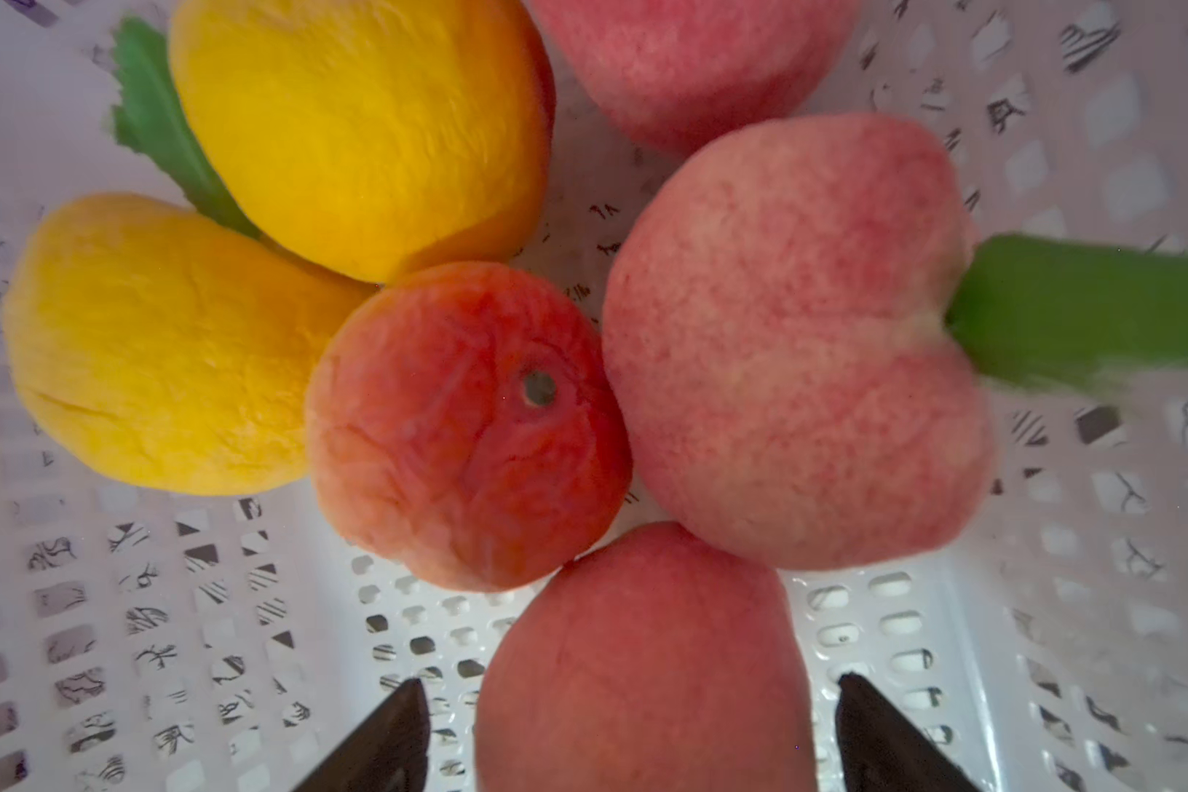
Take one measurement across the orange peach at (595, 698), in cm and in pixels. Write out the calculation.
Physical size: about 6.3 cm
Edges: (479, 698), (809, 698)
Size in the image = 809 - 479 = 330 px
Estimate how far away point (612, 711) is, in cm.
8.1
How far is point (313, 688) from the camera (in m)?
0.16
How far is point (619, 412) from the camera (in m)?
0.10
